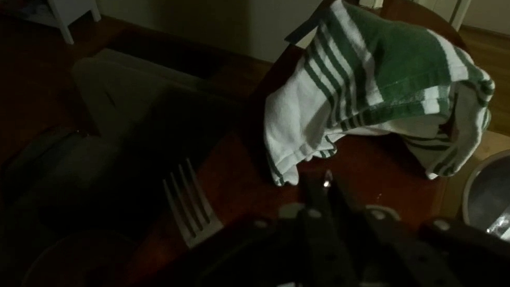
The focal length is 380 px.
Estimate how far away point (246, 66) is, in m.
2.262
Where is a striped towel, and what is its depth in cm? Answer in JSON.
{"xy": [381, 78], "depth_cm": 32.9}
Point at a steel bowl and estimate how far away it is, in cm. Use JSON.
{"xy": [509, 170], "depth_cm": 50.3}
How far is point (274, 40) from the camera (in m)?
2.198
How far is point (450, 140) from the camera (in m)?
0.398
